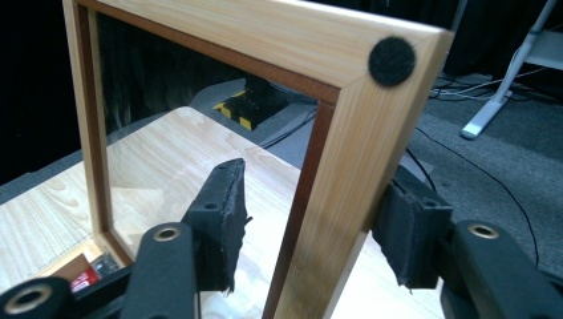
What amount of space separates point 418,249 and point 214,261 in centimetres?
5.1

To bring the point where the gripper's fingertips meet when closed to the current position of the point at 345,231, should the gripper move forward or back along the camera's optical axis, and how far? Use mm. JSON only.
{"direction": "back", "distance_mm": 33}

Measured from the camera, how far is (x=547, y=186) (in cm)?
115.9

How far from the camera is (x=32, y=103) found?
4.063 ft

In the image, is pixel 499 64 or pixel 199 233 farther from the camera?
pixel 499 64

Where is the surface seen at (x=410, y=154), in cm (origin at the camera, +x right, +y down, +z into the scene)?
(60.5, -2.1, 134.1)

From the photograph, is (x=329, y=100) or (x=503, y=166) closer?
(x=329, y=100)

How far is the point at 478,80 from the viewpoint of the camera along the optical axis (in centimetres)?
169.8

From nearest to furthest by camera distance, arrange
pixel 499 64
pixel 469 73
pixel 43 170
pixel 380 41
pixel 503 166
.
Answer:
pixel 380 41, pixel 503 166, pixel 43 170, pixel 499 64, pixel 469 73

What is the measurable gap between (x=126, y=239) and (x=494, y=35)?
1.984m

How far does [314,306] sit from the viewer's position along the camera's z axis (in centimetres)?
9.2

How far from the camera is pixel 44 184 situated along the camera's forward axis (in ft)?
1.423

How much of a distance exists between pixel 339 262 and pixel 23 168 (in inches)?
67.49

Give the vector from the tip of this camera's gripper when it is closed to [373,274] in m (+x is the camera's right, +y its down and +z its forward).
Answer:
(0.090, 0.116, 0.194)

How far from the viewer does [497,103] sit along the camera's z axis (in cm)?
149.7

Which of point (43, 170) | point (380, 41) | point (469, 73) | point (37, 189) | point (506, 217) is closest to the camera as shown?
point (380, 41)

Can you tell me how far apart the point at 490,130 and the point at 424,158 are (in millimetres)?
415

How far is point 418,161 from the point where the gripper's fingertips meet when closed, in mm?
1333

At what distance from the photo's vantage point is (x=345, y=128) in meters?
0.071

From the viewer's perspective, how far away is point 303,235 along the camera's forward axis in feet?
0.287

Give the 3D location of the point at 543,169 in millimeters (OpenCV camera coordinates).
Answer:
(1119, 43, 1220)

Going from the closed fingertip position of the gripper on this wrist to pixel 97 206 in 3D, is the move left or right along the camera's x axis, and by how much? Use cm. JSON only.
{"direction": "left", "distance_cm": 16.5}

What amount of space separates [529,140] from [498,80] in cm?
42.6

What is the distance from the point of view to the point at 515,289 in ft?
0.165

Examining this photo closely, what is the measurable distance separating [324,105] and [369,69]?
1.4cm

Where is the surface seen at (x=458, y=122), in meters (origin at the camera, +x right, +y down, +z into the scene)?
(0.912, -0.187, 1.473)

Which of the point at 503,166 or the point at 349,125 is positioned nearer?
the point at 349,125
